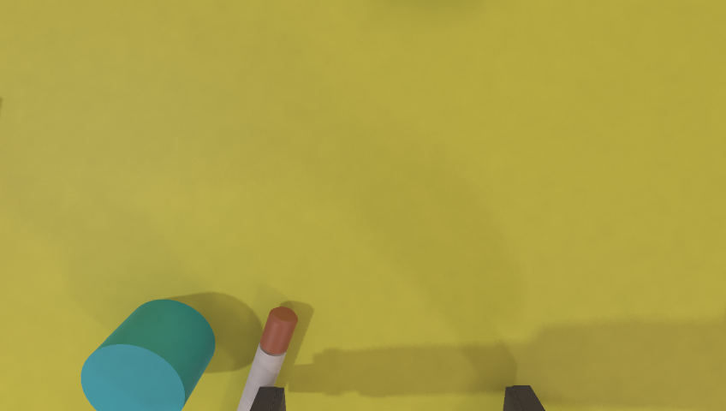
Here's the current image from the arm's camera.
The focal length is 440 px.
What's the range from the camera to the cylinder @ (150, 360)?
about 0.122 metres

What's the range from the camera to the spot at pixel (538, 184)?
about 0.124 metres

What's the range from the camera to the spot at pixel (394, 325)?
about 0.142 metres

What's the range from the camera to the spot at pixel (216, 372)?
about 0.152 metres

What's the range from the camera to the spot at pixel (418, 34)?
about 0.113 metres

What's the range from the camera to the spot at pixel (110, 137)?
about 0.126 metres

